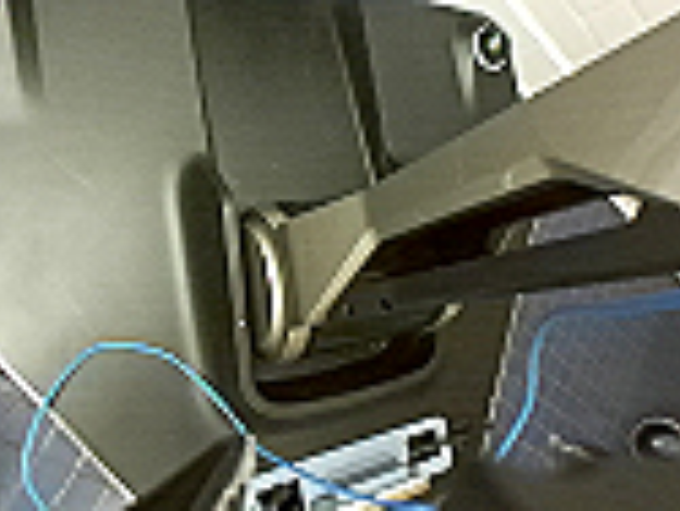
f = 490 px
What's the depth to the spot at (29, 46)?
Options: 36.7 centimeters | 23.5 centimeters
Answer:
36.7 centimeters
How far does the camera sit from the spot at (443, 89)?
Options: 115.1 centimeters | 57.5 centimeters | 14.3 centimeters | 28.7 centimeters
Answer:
57.5 centimeters
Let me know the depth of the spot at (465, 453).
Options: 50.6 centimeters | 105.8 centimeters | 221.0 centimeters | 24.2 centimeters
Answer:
50.6 centimeters
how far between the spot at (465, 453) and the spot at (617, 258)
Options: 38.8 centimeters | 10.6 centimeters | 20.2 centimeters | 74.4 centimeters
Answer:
38.8 centimeters
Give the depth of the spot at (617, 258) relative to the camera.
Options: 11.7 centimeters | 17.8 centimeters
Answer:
17.8 centimeters
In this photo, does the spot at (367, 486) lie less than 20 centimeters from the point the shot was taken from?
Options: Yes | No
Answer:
No
